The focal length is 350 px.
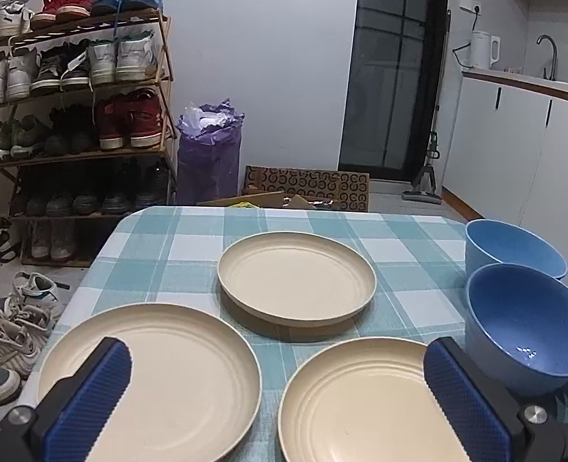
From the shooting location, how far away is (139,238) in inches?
20.26

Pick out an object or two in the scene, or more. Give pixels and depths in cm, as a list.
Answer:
- table (167, 235): 53.2 cm

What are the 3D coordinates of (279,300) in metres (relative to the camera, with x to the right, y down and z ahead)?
(-0.006, 0.083, 0.411)

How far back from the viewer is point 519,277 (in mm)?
340

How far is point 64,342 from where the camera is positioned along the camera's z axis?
0.889 ft

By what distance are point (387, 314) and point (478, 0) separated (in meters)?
2.287

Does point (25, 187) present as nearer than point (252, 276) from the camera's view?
No

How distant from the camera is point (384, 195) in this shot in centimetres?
211.8

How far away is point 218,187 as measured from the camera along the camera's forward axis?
1.042m

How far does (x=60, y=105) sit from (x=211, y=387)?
1.198m

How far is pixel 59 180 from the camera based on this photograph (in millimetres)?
1082

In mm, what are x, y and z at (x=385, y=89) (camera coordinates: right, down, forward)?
(608, -843, 1905)

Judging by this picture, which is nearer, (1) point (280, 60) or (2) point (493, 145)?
(1) point (280, 60)

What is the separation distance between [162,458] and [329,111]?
1.258m

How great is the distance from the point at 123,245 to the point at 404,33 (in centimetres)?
198.0

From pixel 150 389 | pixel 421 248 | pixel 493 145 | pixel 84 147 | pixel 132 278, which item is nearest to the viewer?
pixel 150 389

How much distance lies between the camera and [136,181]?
1.137 meters

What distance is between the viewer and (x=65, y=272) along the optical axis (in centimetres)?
110.1
